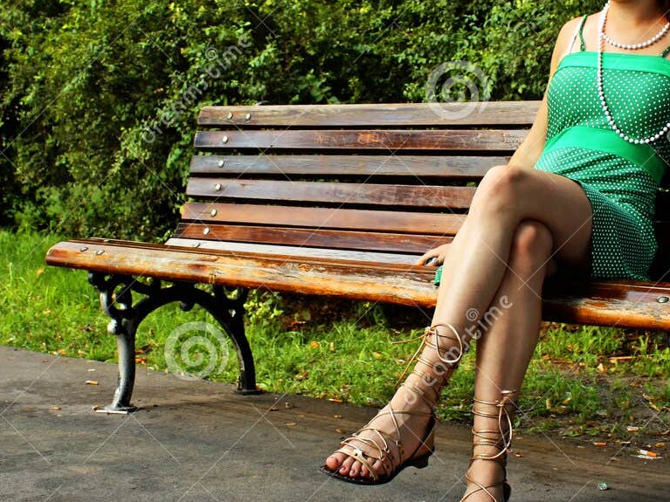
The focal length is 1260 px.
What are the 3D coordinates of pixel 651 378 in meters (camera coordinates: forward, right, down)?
(5.35, 1.34, 0.54)

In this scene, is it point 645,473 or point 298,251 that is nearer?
point 645,473

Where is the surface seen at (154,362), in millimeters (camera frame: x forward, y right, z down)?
(5839, -838, 518)

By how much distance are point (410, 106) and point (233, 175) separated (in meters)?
0.88

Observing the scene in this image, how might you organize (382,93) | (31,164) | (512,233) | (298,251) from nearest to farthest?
(512,233) < (298,251) < (382,93) < (31,164)

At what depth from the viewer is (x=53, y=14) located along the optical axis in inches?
389

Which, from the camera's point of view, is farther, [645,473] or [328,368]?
[328,368]

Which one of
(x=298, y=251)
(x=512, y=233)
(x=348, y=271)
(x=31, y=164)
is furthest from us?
(x=31, y=164)

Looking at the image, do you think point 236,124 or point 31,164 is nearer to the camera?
point 236,124

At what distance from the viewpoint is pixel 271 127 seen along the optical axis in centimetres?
513

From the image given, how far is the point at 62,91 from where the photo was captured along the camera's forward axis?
765 centimetres

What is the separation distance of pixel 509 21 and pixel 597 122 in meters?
2.32

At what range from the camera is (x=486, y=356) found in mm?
3286

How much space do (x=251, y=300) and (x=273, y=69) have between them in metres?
1.27

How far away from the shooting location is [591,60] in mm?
3920

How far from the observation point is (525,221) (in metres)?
3.35

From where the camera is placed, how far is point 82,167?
7761 mm

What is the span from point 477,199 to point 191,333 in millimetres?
3166

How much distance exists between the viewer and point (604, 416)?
15.6 ft

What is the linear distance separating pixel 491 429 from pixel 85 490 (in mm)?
1269

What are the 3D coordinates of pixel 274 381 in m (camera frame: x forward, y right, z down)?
(5.46, -0.26, 0.57)

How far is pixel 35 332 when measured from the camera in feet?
21.3

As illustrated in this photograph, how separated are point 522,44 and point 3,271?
13.4ft
